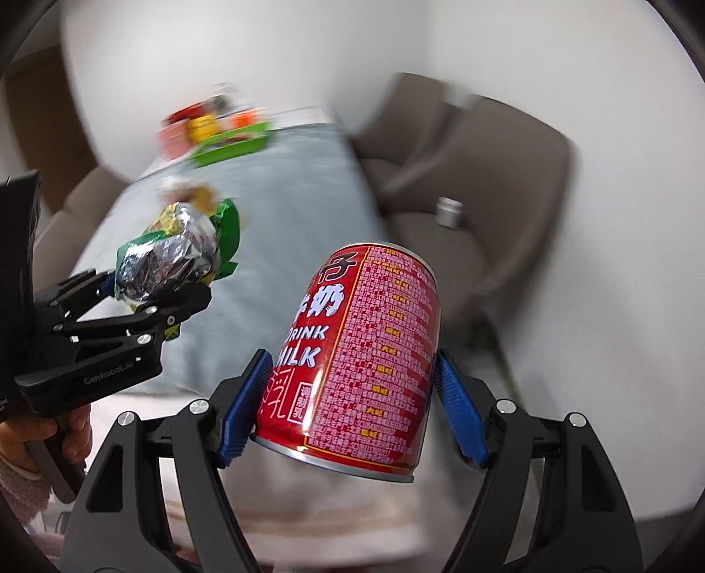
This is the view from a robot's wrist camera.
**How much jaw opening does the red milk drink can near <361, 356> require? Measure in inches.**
2.3 in.

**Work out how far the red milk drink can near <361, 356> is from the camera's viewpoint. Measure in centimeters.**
8.7 cm.

